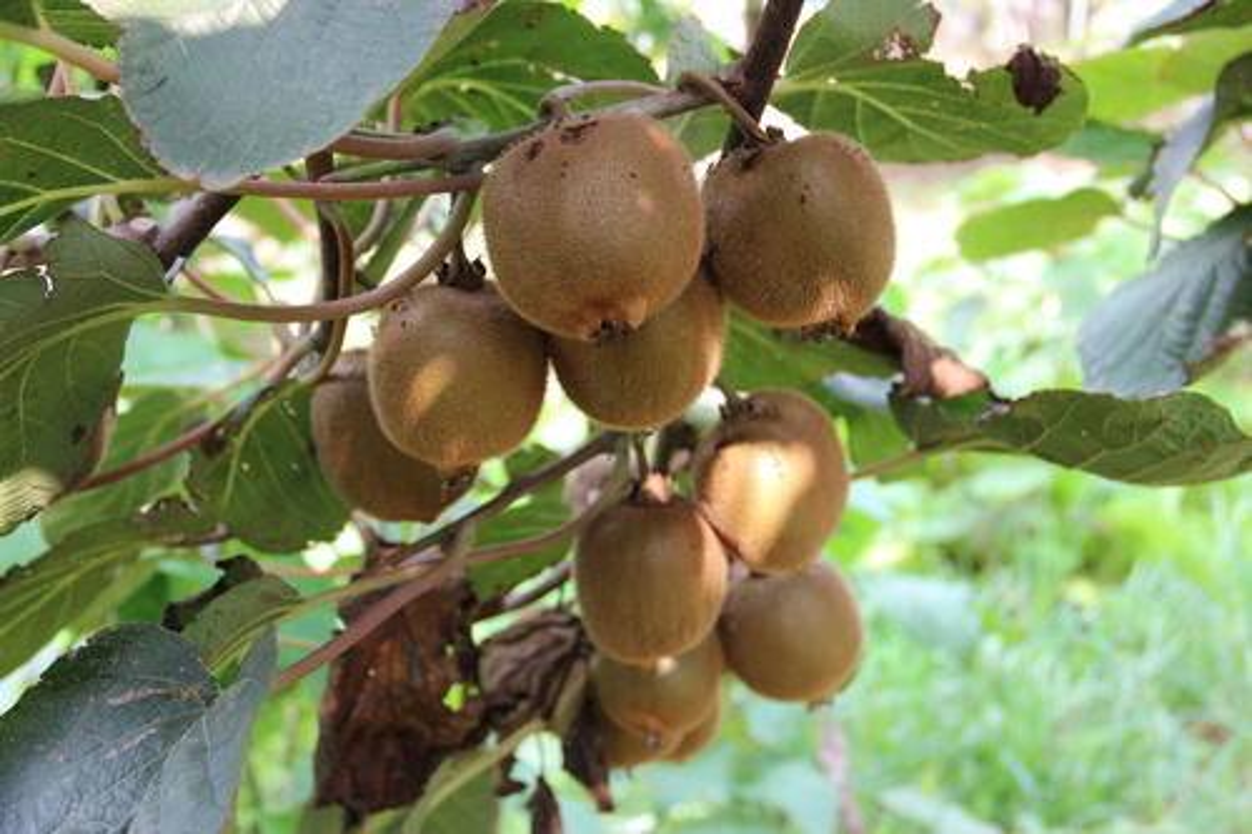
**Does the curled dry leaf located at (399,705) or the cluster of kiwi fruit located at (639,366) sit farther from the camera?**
the curled dry leaf

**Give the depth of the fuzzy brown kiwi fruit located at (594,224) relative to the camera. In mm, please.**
442 millimeters

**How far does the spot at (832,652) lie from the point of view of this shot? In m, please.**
0.612 meters

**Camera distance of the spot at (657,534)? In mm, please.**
546 millimeters

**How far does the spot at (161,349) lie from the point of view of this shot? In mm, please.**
823 millimeters

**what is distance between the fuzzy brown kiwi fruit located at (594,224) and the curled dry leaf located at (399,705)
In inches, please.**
8.4 inches

